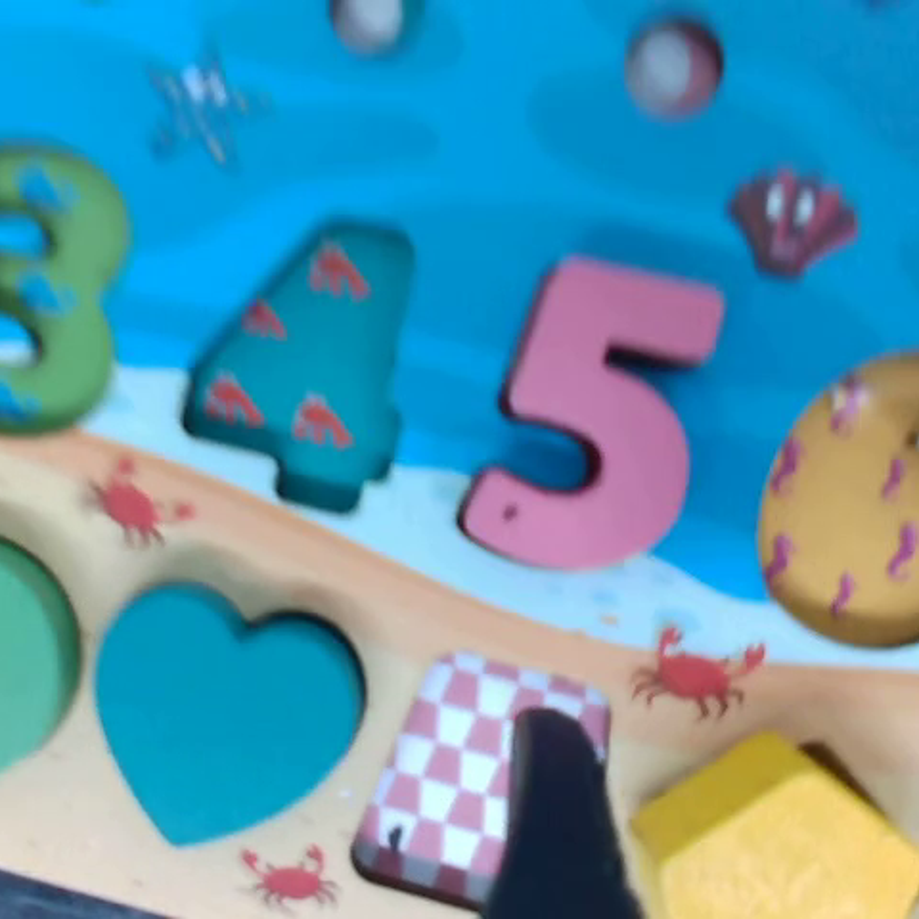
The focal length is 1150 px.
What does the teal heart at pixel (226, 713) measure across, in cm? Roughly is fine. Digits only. 2
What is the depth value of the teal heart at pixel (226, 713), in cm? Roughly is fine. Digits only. 10
